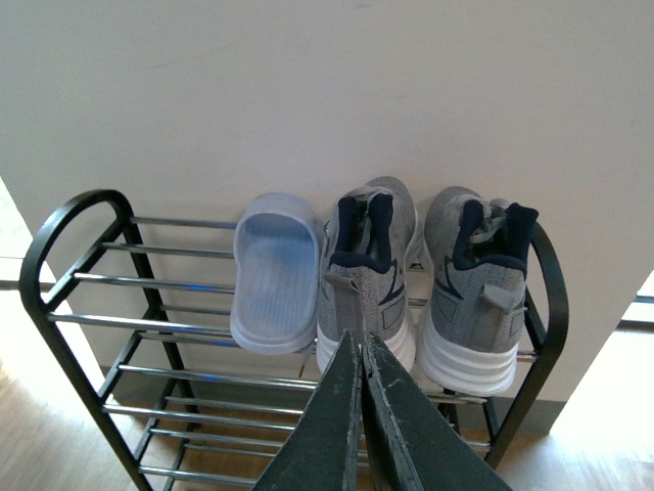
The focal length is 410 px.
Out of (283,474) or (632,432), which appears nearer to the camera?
(283,474)

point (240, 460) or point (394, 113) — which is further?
point (240, 460)

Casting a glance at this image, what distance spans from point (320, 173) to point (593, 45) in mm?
295

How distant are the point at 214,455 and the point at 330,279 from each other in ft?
2.256

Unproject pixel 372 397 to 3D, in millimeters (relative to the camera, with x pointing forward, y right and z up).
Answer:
(82, 9, -30)

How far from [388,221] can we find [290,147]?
18.5 cm

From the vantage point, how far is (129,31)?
0.399 metres

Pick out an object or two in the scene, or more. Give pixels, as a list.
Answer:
- rack (61, 230)

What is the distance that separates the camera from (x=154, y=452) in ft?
2.591

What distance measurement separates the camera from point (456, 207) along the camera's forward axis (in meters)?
0.378

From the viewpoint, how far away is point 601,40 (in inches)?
14.89

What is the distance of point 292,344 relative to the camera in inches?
14.05

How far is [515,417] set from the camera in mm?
409

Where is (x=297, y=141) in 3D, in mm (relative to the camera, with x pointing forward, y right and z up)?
(454, -33, 121)

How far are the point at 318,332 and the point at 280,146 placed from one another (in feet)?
0.760

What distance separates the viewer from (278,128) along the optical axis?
1.468 feet

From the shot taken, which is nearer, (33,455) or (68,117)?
(68,117)

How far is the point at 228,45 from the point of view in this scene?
401mm
